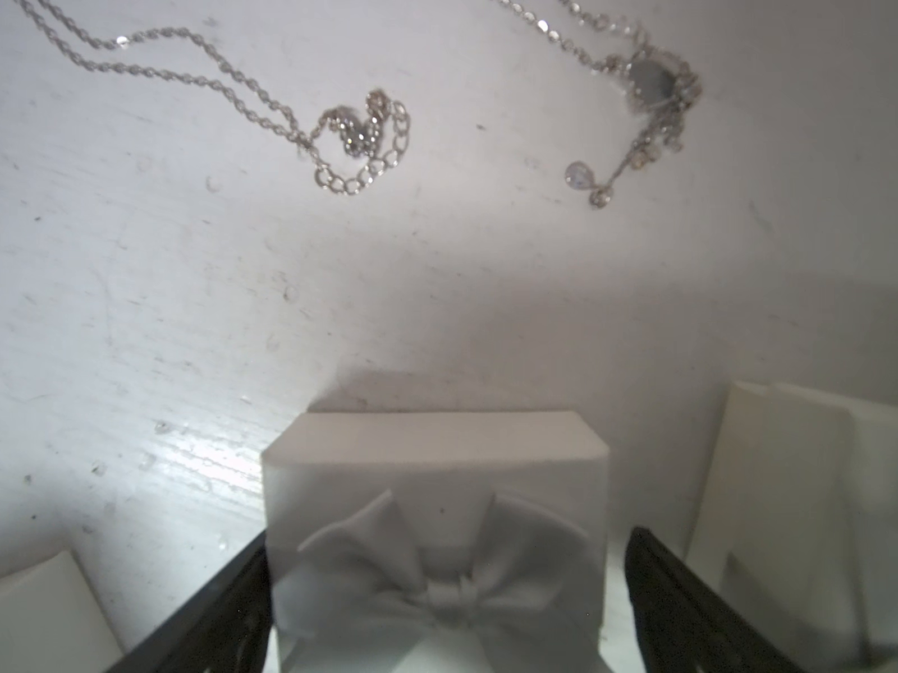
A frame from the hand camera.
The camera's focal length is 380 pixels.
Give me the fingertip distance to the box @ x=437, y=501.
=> About 1.0 inches.
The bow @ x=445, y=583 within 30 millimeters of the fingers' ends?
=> Yes.
